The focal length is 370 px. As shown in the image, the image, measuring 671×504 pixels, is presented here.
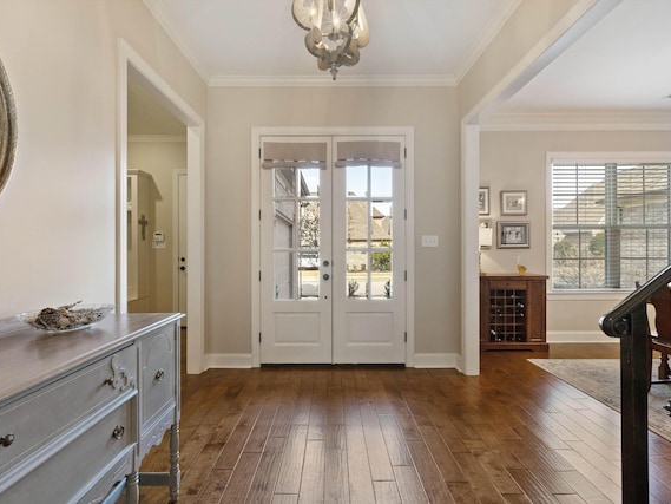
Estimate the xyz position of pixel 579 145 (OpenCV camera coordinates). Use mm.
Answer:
(3100, -1348, 4727)

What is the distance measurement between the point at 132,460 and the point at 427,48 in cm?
341

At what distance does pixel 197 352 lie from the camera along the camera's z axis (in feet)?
11.3

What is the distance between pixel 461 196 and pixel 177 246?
3923 millimetres

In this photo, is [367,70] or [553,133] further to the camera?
[553,133]

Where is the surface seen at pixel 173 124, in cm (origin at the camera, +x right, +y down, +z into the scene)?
(-207, -163, 471)

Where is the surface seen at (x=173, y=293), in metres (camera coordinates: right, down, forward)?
(-2.32, 0.59, 5.28)

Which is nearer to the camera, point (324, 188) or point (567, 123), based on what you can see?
point (324, 188)

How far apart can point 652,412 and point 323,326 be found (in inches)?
102

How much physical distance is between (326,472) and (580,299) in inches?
168

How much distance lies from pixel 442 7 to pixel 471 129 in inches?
45.6

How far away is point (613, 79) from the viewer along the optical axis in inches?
148

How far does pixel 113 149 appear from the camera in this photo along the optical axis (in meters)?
2.05

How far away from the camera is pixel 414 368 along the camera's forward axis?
3618 millimetres

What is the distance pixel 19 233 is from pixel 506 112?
493 centimetres

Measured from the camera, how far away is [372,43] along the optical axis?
3.01 metres

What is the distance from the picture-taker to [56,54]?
1.62 m

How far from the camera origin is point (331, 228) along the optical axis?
3666 mm

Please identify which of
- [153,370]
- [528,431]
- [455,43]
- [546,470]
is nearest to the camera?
[153,370]

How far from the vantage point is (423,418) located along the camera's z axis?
8.35 ft

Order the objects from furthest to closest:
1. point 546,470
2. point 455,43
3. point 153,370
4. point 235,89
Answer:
1. point 235,89
2. point 455,43
3. point 546,470
4. point 153,370

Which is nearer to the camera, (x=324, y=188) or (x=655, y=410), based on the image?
(x=655, y=410)

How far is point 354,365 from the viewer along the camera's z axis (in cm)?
369
